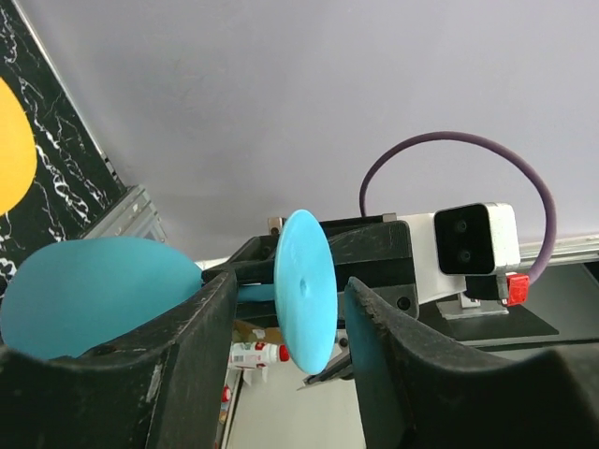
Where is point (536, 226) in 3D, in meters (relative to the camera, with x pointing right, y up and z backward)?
(0.475, 0.000, -0.706)

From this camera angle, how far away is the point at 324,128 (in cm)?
64.2

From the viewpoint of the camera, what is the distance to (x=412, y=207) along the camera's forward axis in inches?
28.09

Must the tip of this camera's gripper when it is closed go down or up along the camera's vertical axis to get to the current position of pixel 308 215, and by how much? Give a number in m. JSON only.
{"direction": "up", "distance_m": 0.024}

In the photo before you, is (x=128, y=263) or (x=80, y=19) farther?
(x=80, y=19)

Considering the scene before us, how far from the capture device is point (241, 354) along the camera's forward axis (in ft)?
2.999

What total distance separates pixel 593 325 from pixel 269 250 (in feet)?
9.375

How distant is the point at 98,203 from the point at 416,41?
0.592 m

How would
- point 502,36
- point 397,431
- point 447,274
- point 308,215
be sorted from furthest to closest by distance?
point 502,36 → point 447,274 → point 308,215 → point 397,431

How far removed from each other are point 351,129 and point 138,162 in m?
0.424

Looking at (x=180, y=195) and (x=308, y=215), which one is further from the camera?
(x=180, y=195)

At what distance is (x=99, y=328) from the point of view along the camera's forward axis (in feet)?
0.563

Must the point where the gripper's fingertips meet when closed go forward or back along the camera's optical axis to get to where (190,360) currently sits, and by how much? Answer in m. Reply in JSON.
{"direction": "back", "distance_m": 0.073}

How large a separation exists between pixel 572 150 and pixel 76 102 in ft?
2.805

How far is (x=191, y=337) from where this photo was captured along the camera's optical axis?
0.080 m

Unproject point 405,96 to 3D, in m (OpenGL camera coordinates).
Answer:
(0.183, 0.210, -0.590)

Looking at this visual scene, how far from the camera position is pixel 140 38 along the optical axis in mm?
592

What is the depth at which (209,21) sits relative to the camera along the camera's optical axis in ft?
1.845

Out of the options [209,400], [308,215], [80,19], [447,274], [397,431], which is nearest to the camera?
[397,431]

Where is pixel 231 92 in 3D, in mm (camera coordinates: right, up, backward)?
(-104, 229, -622)

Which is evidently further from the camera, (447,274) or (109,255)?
(447,274)

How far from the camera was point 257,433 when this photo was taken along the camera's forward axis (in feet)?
5.377

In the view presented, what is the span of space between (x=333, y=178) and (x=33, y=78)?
51.9 cm

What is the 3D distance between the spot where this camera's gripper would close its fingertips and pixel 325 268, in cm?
4.5

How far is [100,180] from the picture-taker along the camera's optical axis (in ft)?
2.184

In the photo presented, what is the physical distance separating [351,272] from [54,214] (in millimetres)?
526

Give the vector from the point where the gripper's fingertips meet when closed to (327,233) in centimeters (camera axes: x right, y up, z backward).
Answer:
(2.4, 1.5, -9.2)
